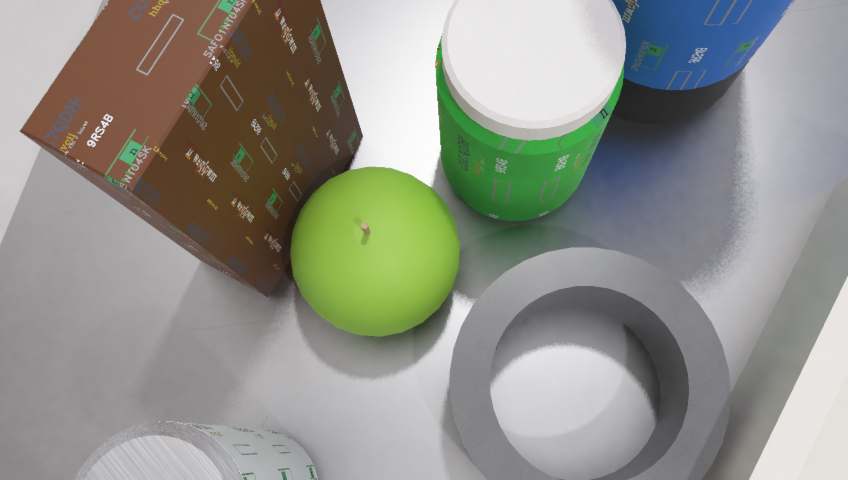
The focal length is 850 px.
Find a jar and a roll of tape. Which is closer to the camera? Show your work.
Jar: pixel (525, 99), depth ≈ 28.2 cm
Roll of tape: pixel (642, 311), depth ≈ 34.2 cm
Comparison: 28.2 < 34.2
Answer: jar
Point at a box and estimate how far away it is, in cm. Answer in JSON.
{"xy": [206, 122], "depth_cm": 24.8}
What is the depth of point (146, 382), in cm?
38.2
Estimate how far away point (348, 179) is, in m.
0.341
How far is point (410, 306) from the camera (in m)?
0.334
